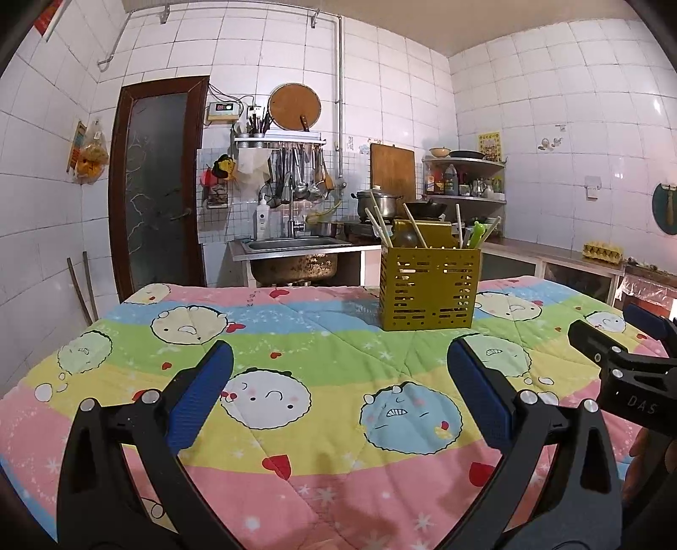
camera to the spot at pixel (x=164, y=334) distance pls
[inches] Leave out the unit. 12.9
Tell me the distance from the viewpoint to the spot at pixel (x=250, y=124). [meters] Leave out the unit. 1.394
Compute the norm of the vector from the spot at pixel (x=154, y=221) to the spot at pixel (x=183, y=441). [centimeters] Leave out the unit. 171.6
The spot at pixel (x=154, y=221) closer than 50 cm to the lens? no
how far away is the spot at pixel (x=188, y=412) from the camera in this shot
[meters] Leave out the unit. 0.067
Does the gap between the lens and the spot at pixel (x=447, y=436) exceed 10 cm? yes
